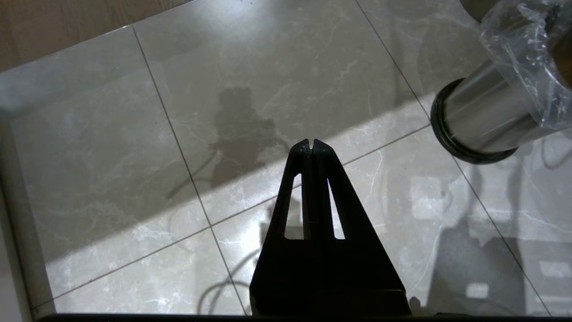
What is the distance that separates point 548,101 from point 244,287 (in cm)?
64.7

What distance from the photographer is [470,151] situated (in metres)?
0.71

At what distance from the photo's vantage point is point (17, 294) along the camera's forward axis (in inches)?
22.33

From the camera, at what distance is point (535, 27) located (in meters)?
0.46

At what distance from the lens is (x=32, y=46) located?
804 millimetres

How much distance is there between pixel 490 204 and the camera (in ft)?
2.31

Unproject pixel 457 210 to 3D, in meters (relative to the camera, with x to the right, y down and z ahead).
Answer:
(0.415, 0.107, 0.699)

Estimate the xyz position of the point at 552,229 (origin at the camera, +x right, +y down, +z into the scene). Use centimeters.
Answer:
(63.3, 14.9, 69.0)

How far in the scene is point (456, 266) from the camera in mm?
668

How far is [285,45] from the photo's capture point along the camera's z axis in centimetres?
81.2

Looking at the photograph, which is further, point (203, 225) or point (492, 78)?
point (203, 225)

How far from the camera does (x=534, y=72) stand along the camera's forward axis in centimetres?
44.8

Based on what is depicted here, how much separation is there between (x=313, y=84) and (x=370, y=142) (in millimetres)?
214

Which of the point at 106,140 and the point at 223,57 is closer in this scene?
the point at 106,140

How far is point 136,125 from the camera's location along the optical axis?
0.74 metres

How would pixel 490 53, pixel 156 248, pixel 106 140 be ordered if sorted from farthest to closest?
pixel 106 140, pixel 156 248, pixel 490 53

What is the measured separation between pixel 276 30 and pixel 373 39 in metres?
0.27

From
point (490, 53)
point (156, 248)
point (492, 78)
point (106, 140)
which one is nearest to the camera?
point (490, 53)

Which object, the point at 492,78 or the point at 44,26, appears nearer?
the point at 492,78

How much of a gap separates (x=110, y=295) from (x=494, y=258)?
2.871 feet

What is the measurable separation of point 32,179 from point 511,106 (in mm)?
1058

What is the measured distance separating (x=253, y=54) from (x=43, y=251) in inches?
27.49

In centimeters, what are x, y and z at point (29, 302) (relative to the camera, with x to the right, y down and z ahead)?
(-56.0, 29.9, 64.3)
